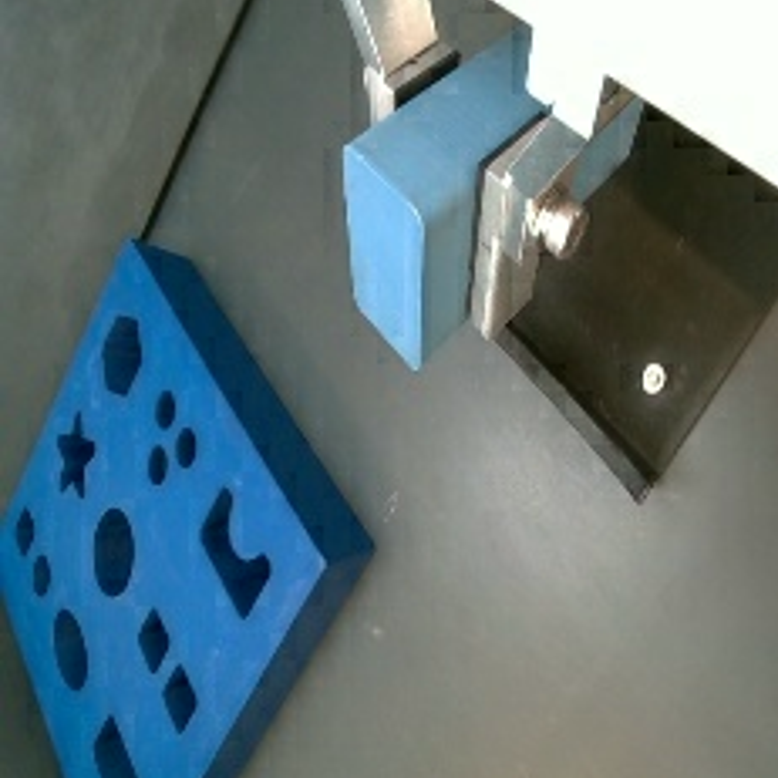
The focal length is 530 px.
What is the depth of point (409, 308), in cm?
12.3
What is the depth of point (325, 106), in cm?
35.4
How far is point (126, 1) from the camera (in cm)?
36.9
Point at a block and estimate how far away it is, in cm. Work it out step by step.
Position in the image: (412, 183)
Opposite edges: (344, 152), (476, 202)
Apparent size = √((476 − 344)² + (202 − 152)²) = 141 px
True size ≈ 3.1 cm
Distance = focal length × true size ÷ apparent size = 530 × 3.1 ÷ 141 = 11.7 cm
